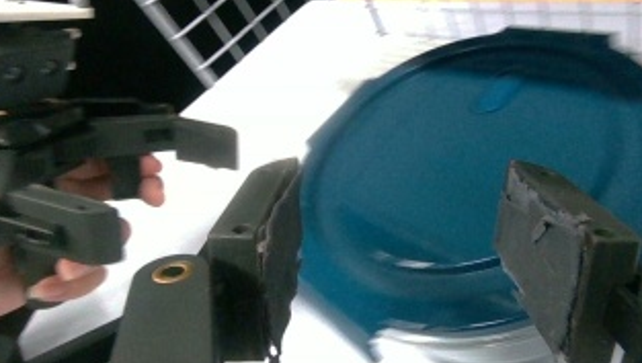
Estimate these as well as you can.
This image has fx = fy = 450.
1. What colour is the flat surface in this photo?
White
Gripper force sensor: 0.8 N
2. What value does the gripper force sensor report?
The gripper force sensor reports 0.8 N.
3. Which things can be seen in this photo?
Blue lid-like object, gripper jaws, part of a hand, wire rack
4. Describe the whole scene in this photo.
A pair of dark, worn gripper jaws reaches towards a big rounded blue object that looks like a lid, on a white surface. On the left, a person's fingers show behind another dark gripper-like mechanism. White wire racking is visible at the top, and the picture is somewhat blurry.
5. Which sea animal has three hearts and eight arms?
The octopus has three hearts and eight arms.
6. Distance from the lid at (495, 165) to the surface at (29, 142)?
20.8cm
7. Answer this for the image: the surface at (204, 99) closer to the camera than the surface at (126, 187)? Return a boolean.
false
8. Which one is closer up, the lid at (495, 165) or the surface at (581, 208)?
the surface at (581, 208)
